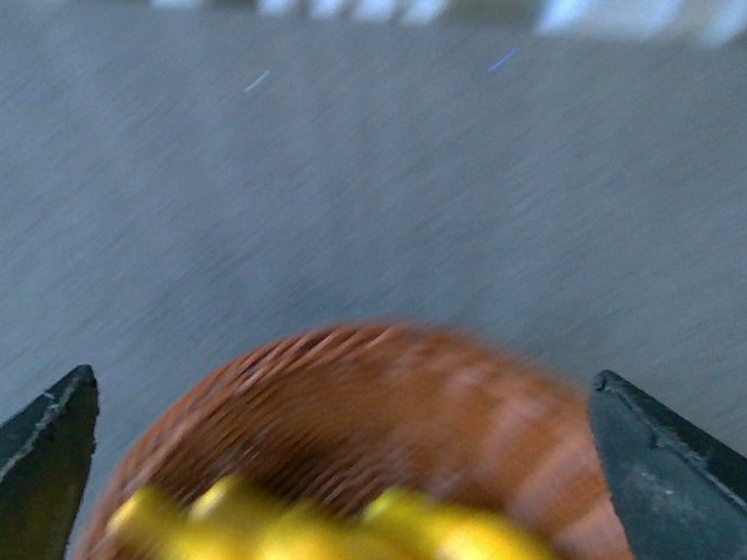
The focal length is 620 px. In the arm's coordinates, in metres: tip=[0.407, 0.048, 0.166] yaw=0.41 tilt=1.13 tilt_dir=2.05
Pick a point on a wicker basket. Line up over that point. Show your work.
Wicker basket: pixel (341, 415)
Where the gripper would land: (368, 543)
Gap right in the picture ≈ -0.009 m
Gap up in the picture ≈ 0.059 m
Picture right, in the arm's axes = (cos(yaw), sin(yaw)) = (cos(0.41), sin(0.41)) = (0.917, 0.399)
Picture up, in the arm's axes = (-sin(yaw), cos(yaw)) = (-0.399, 0.917)
Move = gap right * picture right + gap up * picture up = -0.009 * (0.917, 0.399) + 0.059 * (-0.399, 0.917) = (-0.032, 0.051) m
Target = tip + move = (0.407, 0.048) + (-0.032, 0.051) = (0.375, 0.099) m
Length of the move = sqrt((-0.032)^2 + 0.051^2) = 0.060 m
Lined up before moving (within 0.02 m)? 0.060 >= 0.02, so no
